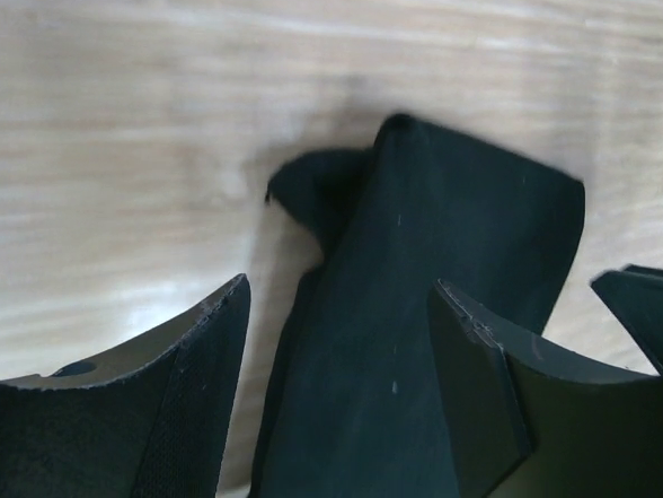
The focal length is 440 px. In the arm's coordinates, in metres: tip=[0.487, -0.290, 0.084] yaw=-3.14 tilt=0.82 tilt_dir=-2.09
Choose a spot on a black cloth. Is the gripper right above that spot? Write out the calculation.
Black cloth: at (424, 207)
Where the gripper would land: (276, 245)
Gap right in the image: about 0.081 m
Gap up in the image: about 0.013 m
Image right, in the arm's axes = (cos(yaw), sin(yaw)) = (cos(-3.14), sin(-3.14)) = (-1.000, -0.002)
Image up, in the arm's axes = (-sin(yaw), cos(yaw)) = (0.002, -1.000)
Move = gap right * image right + gap up * image up = 0.081 * (-1.000, -0.002) + 0.013 * (0.002, -1.000) = (-0.081, -0.013) m
New position = tip + move = (0.487, -0.290) + (-0.081, -0.013) = (0.406, -0.303) m
Length of the move = sqrt((-0.081)^2 + (-0.013)^2) = 0.082 m
Lined up (within 0.02 m)? 0.082 >= 0.02, so no
